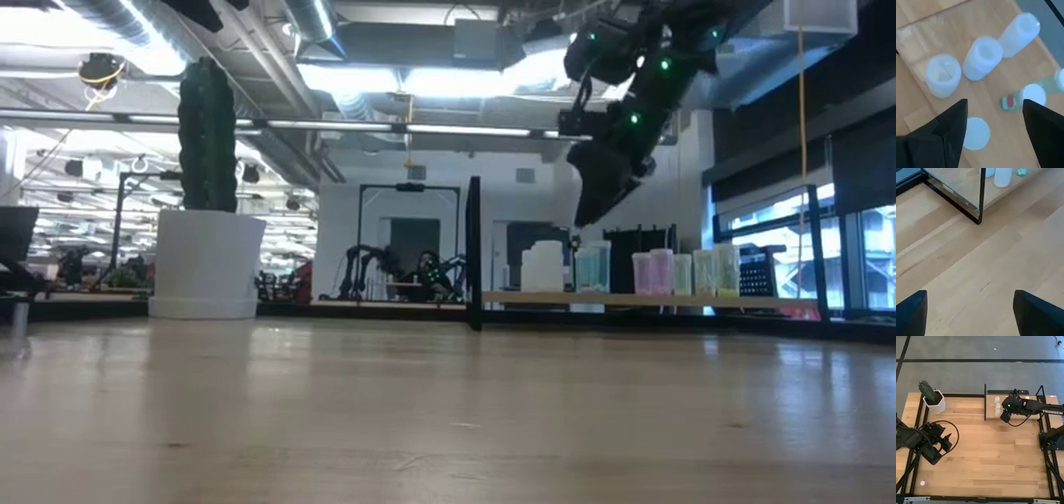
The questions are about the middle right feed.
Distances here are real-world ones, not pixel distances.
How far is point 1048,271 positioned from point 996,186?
0.689ft

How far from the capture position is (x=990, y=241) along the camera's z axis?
45.3cm

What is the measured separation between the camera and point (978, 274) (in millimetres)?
405

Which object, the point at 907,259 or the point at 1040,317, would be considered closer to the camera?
the point at 1040,317

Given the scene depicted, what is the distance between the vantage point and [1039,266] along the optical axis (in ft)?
1.399

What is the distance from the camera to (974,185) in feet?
1.573

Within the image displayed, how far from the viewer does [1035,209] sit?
0.514 metres

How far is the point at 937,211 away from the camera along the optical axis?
0.489 metres

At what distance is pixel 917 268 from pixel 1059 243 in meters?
0.291

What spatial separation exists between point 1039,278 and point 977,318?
0.140 metres

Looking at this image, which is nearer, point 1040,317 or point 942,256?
point 1040,317

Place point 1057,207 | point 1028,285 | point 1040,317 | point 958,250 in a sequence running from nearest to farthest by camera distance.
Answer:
point 1040,317
point 1028,285
point 958,250
point 1057,207

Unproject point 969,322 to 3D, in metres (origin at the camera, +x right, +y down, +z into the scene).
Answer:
(-0.018, 0.118, 0.352)

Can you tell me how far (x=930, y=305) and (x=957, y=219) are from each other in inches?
8.19

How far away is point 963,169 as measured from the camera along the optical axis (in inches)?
20.04

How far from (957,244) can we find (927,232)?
72mm

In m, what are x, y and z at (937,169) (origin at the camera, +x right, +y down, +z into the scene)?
(-0.103, -0.196, 0.504)

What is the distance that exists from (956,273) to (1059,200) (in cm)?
30.9

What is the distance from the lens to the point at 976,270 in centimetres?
41.0

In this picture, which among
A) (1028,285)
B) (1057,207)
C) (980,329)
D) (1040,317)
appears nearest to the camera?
(1040,317)

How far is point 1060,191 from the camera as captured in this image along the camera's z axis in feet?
1.817

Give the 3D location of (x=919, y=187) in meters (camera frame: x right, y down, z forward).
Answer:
(-0.153, -0.164, 0.533)

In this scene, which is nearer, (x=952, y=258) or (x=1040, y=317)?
(x=1040, y=317)
